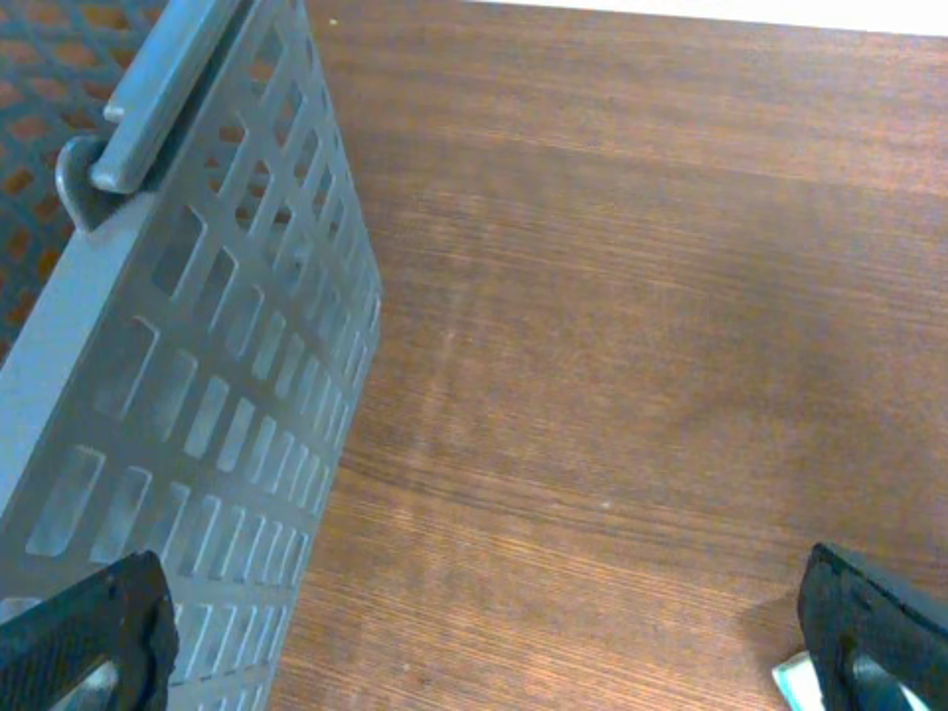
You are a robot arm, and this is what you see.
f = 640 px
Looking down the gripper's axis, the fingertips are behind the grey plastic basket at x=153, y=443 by 3.4 inches.
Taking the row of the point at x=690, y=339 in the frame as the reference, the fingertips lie below it.
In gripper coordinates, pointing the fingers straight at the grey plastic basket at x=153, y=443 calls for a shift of 3.9 inches left and 1.3 inches down.
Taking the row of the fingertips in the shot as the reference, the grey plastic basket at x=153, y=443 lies above it.
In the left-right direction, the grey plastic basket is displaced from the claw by 3.9 inches left.
